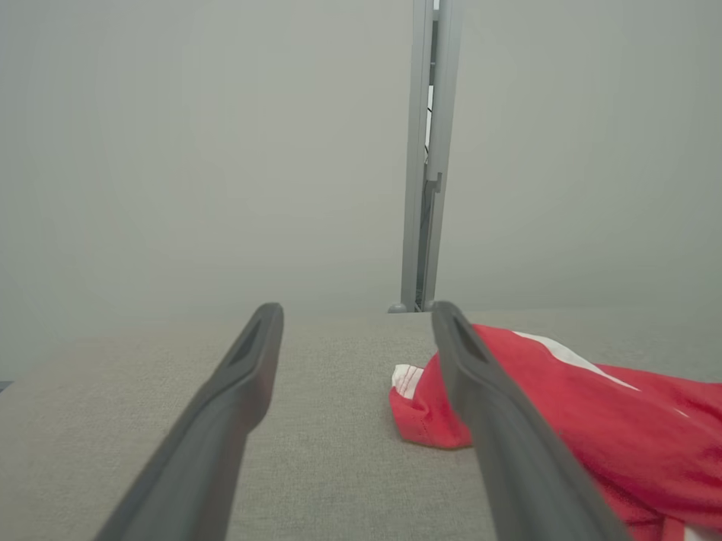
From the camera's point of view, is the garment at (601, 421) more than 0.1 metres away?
yes
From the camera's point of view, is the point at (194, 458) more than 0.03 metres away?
yes
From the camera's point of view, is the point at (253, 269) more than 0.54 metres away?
yes
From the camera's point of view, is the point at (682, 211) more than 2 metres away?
no
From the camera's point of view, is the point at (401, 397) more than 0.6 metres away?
no
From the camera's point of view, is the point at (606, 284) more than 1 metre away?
no
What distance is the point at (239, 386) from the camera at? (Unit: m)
I'd estimate 0.074 metres.
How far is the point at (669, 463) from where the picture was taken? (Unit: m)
0.189 metres.
